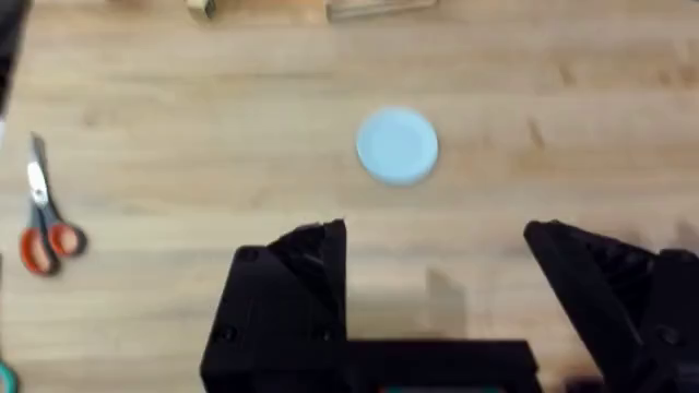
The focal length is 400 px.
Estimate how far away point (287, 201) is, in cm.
55.4
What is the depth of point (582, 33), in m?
0.633
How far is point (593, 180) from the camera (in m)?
0.560
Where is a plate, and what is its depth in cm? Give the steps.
Position in the image: (398, 144)
Edges: (356, 146), (438, 146)
Span in pixels = 438 − 356 = 82 px
Physical span ≈ 11.7 cm
Depth = focal length × physical span / span in pixels = 400 × 11.7 / 82 = 57.1 cm
